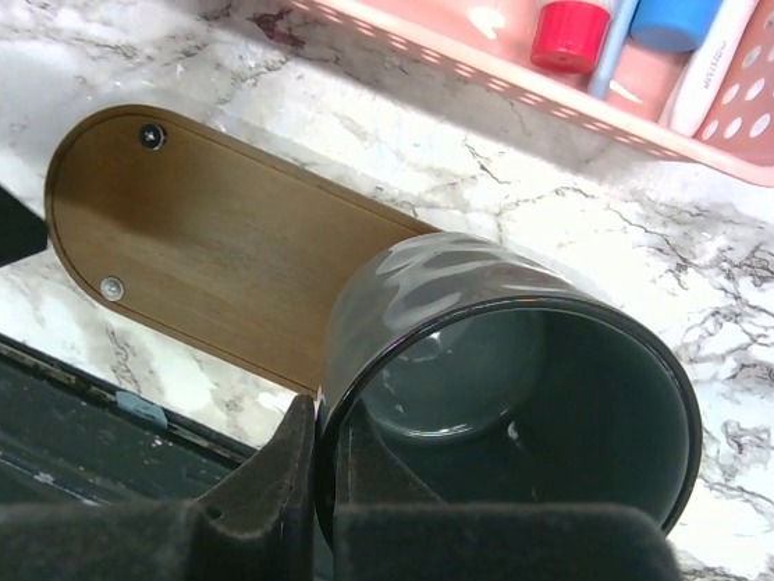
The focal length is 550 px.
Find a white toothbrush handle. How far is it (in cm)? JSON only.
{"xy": [723, 63], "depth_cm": 22.2}
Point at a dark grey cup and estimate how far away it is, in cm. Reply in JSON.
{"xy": [507, 378], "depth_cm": 19.9}
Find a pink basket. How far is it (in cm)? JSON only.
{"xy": [506, 70], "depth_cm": 17.5}
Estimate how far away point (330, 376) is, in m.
0.132
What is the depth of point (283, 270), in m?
0.258
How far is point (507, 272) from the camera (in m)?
0.131
